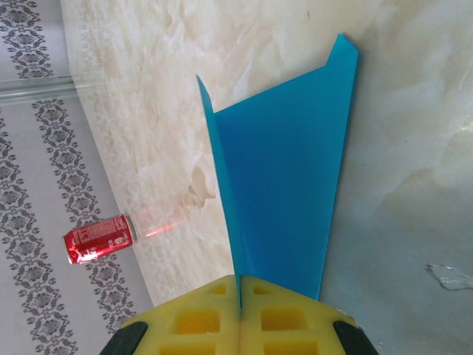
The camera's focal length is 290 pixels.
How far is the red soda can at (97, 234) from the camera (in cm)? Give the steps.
Physical size ≈ 6.1 cm
Edges: (94, 223), (104, 254)
Size in pixels = √((104 - 94)² + (254 - 223)²) = 33 px
Depth = focal length × physical size / size in pixels = 290 × 6.1 / 33 = 53.6 cm
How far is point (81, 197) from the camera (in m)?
0.700
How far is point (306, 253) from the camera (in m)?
0.121
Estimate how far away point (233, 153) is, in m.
0.136
